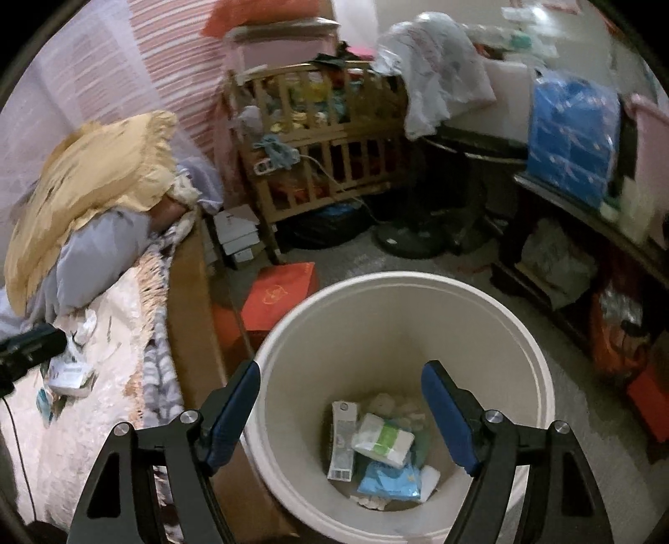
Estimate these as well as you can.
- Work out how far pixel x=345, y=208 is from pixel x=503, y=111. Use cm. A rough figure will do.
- 80 cm
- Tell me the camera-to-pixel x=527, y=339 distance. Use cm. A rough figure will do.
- 19 cm
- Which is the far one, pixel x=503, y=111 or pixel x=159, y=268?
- pixel x=503, y=111
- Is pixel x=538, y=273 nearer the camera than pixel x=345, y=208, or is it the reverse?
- pixel x=538, y=273
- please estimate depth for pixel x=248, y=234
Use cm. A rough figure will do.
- 105 cm
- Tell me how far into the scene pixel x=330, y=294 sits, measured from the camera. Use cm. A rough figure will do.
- 27 cm
